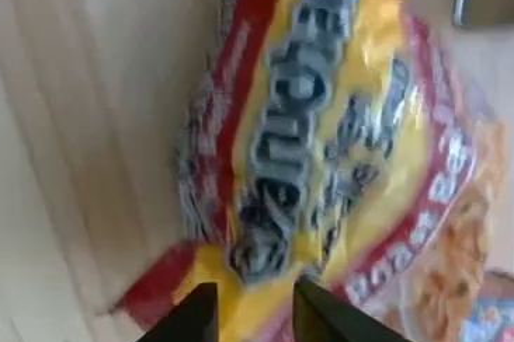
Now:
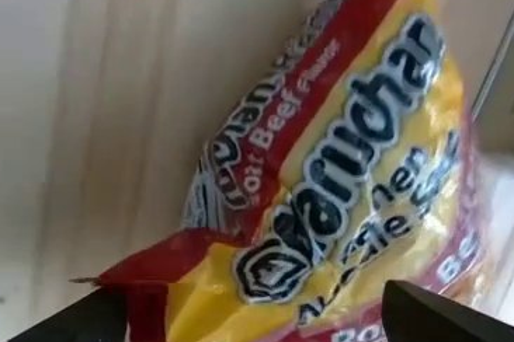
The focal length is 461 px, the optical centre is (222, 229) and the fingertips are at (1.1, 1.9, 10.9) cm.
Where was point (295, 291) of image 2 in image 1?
[285, 266]
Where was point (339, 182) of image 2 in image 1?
[287, 159]
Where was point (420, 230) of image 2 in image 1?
[391, 167]
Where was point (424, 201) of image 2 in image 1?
[382, 141]
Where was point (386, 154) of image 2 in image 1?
[323, 116]
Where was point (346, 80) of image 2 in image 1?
[264, 59]
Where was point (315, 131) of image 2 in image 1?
[249, 121]
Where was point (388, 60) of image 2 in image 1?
[297, 22]
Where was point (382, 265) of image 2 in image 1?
[365, 210]
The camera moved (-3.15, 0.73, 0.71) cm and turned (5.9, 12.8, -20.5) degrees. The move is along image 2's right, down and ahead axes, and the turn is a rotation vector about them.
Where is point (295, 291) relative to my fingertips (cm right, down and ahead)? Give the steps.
Match in image 1: (285, 266)
Lens distortion: small
Without the rotation = (285, 266) rotated by (-5.9, -12.8, 20.5) degrees = (158, 315)
Parallax in x = 158 − 295 = -137 px
Pixels from centre = 158 − 222 = -64 px
Depth = (focal length × move right − pixels from centre × move ahead) ÷ parallax = (461 × (-3.15) − (-64) × 0.71) ÷ (-137) = (-1452.15 − (-45.44)) ÷ (-137) = -1406.71 ÷ (-137) = 10.3 cm
Right of the camera = (x − centre x) × depth ÷ focal length = (295 − 222) × 10.3 ÷ 461 = 1.6 cm
Down from the camera = (y − centre y) × depth ÷ focal length = (291 − 229) × 10.3 ÷ 461 = 1.4 cm
Offset = (right, down, depth) − fingertips = (1.6, 1.4, 10.3) − (1.1, 1.9, 10.9) = (0.5, -0.5, -0.6) cm
Would closing now pinch that exact spot? yes
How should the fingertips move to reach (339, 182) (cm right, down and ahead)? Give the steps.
Match in image 1: (287, 159)
Lens distortion: small
Without the rotation = (287, 159) rotated by (-5.9, -12.8, 20.5) degrees = (197, 215)
Parallax in x = 197 − 339 = -142 px
Pixels from centre = 197 − 222 = -25 px
Depth = (focal length × move right − pixels from centre × move ahead) ÷ parallax = (461 × (-3.15) − (-25) × 0.71) ÷ (-142) = (-1452.15 − (-17.75)) ÷ (-142) = -1434.4 ÷ (-142) = 10.1 cm
Right of the camera = (x − centre x) × depth ÷ focal length = (339 − 222) × 10.1 ÷ 461 = 2.6 cm
Down from the camera = (y − centre y) × depth ÷ focal length = (182 − 229) × 10.1 ÷ 461 = -1.0 cm
Offset = (right, down, depth) − fingertips = (2.6, -1.0, 10.1) − (1.1, 1.9, 10.9) = (1.5, -2.9, -0.8) cm
Would closing now pinch that exact spot? no
